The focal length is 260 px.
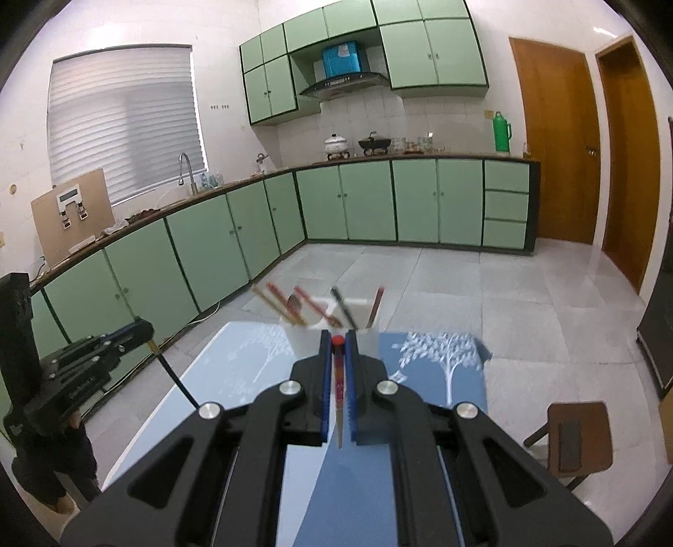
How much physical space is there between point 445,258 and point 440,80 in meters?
1.445

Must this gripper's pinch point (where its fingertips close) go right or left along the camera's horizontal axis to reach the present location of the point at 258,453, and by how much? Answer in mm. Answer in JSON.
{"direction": "left", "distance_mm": 21}

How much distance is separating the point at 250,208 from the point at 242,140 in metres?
1.077

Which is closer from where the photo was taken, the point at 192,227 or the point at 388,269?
the point at 192,227

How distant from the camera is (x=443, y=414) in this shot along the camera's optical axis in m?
0.070

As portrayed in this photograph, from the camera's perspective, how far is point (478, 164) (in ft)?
5.197

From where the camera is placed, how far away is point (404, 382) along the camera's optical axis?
400mm

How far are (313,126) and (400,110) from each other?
1.003 metres

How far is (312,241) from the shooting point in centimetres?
265.0

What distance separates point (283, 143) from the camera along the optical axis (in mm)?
2800

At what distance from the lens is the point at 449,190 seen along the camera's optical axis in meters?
1.795

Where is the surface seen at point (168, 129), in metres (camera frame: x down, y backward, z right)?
(-1.244, -1.588, -1.441)

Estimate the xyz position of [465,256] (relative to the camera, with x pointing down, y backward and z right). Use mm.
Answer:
(-149, -1879, 1015)

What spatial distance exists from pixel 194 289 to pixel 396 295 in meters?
1.313

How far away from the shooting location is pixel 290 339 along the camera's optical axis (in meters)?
0.419

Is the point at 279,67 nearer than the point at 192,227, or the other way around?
the point at 192,227

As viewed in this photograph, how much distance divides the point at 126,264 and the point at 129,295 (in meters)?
0.178

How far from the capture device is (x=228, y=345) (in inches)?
21.58

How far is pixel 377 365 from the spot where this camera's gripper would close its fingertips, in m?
0.038

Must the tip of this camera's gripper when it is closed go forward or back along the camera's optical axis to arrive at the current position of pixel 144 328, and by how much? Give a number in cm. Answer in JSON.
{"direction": "forward", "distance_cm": 4.6}

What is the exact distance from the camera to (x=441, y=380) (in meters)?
0.386

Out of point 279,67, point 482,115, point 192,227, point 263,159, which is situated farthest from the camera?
point 263,159

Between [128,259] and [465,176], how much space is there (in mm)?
2311

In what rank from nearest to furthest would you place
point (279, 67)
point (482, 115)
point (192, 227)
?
point (192, 227) < point (482, 115) < point (279, 67)

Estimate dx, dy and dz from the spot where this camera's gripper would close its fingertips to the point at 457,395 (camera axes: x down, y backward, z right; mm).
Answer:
(158, -222, 191)

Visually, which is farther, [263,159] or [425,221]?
[263,159]

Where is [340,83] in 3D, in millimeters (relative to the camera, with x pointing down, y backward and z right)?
(-1662, -1789, 25)
